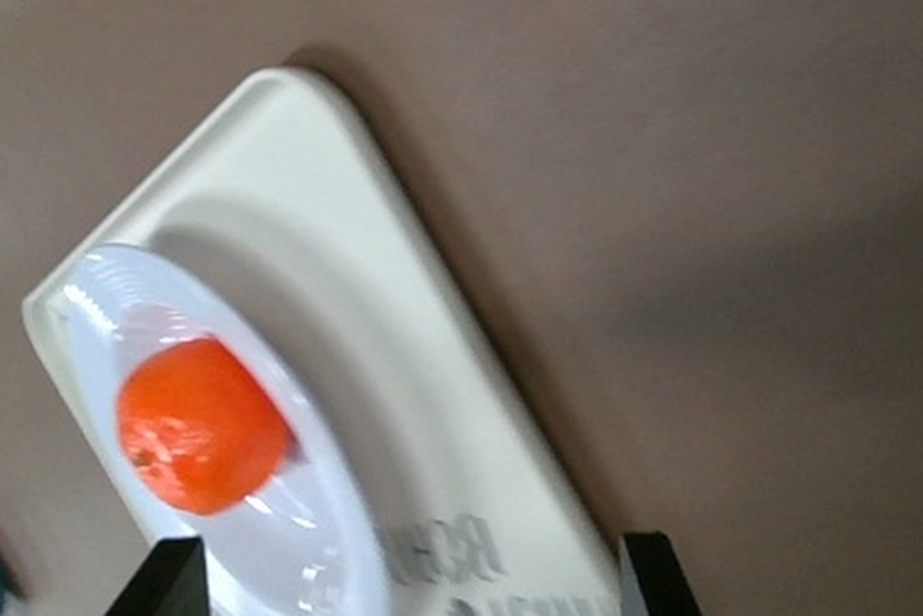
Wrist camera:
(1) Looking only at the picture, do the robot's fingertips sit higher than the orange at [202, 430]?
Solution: No.
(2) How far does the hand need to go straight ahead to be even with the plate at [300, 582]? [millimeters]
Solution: 311 millimeters in the pointing direction.
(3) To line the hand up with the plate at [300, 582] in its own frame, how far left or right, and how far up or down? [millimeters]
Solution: To line the gripper up with the plate at [300, 582] in its own frame, it should move 78 millimeters to the left and 166 millimeters down.
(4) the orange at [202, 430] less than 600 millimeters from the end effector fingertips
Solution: Yes.
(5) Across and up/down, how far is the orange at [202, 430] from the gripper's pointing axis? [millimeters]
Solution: You'd move 98 millimeters to the left and 51 millimeters down.
